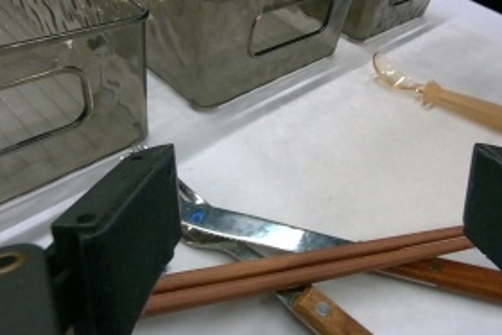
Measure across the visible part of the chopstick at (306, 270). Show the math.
True span ≈ 1.2 cm
Edges: (303, 253), (309, 283)
Apparent span = √((309 − 303)² + (283 − 253)²) = 31 px
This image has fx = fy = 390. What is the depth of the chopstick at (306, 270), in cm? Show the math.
Distance = focal length × true span ÷ apparent span = 390 × 1.2 ÷ 31 = 15.1 cm
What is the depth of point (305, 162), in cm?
23.5
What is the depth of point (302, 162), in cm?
23.4
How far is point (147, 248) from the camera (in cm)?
7.9
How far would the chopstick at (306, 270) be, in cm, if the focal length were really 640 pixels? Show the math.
Distance = focal length × true span ÷ apparent span = 640 × 1.2 ÷ 31 = 24.8 cm
